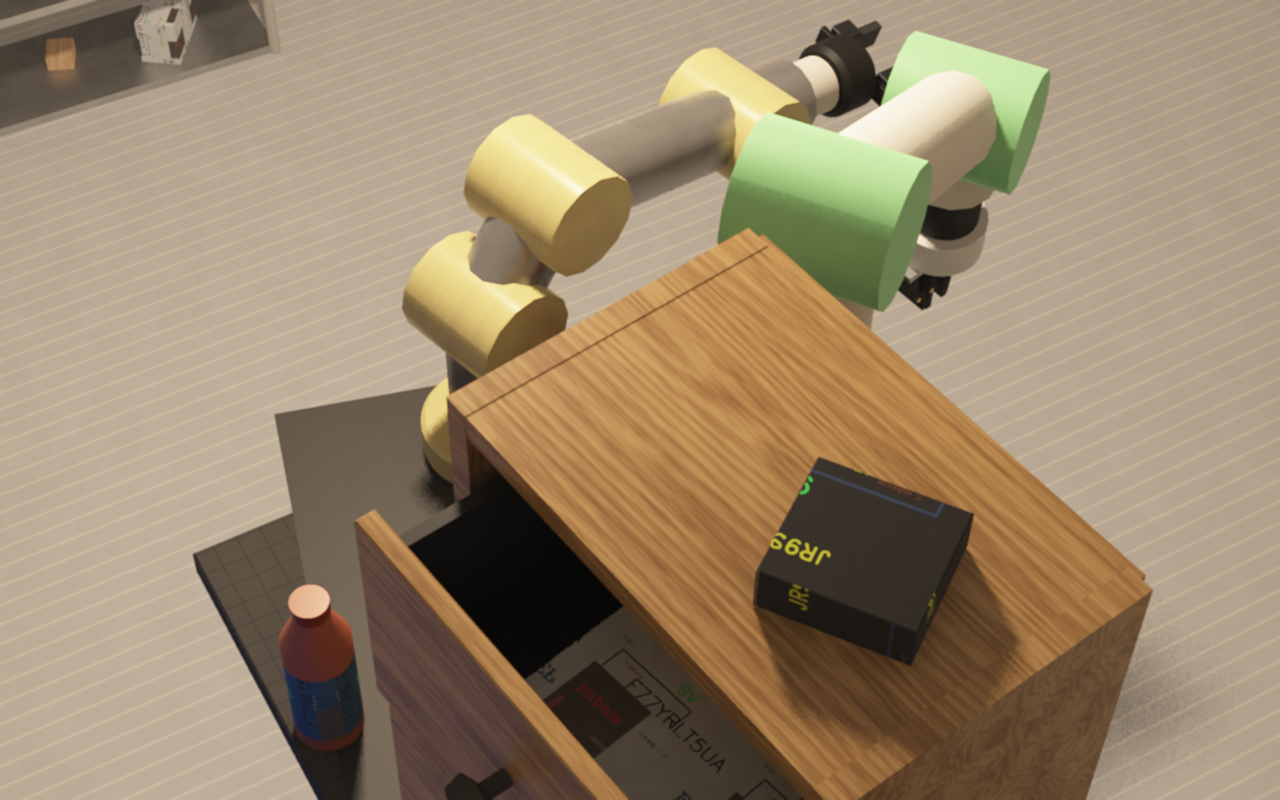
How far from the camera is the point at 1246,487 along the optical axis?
9.918 ft

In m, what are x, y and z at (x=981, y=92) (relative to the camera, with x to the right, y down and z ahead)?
(0.246, -0.222, 1.624)

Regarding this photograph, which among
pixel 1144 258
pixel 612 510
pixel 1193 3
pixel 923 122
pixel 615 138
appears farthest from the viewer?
pixel 1193 3

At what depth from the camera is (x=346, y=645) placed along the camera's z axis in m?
1.688

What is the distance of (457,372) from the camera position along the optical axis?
186.1cm

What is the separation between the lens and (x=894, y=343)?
318.3 cm

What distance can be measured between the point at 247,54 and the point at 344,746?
1.996 meters

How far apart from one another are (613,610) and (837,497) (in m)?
0.228

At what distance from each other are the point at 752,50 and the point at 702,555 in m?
2.620

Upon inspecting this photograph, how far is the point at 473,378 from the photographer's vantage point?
185.5cm

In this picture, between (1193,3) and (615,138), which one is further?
(1193,3)

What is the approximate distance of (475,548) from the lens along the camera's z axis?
114.5 cm

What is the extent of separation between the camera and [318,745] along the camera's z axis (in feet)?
5.775

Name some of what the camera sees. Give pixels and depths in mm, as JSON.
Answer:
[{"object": "bottle", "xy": [321, 672], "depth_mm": 1682}]

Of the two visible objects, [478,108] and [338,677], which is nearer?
[338,677]

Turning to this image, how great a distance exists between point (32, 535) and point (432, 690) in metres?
1.966

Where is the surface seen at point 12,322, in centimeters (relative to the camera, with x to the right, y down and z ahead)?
(-88.9, -11.0, 318.8)

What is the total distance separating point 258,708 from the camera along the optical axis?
2.778m
